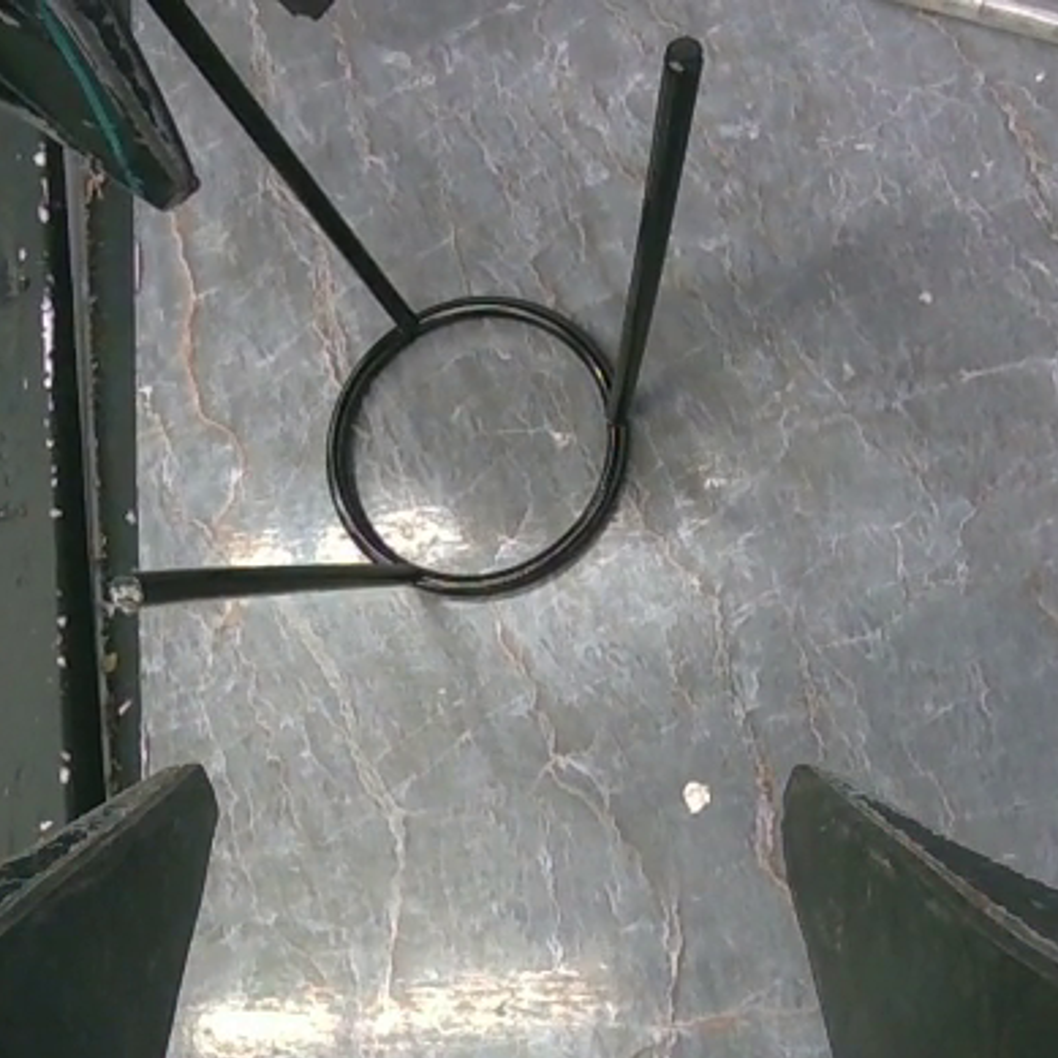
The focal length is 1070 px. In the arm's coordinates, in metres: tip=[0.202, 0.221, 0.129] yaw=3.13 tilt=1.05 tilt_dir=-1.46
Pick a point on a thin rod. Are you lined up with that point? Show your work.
Thin rod: pixel (643, 292)
Where the gripper would land if lowered straight down: (596, 820)
Offset right in the image ≈ 0.020 m
Offset up in the image ≈ 0.102 m
Image right, in the arm's axes = (cos(yaw), sin(yaw)) = (cos(3.13), sin(3.13)) = (-1.000, 0.012)
Image up, in the arm's axes = (-sin(yaw), cos(yaw)) = (-0.012, -1.000)
Move = offset right · image right + offset up · image up = 0.020 · (-1.000, 0.012) + 0.102 · (-0.012, -1.000) = (-0.021, -0.102) m
Goal = tip + move = (0.202, 0.221) + (-0.021, -0.102) = (0.181, 0.119) m
Distance to move = √((-0.021)² + (-0.102)²) = 0.104 m
Lined up (within 0.02 m)? 0.104 ≥ 0.02, so no
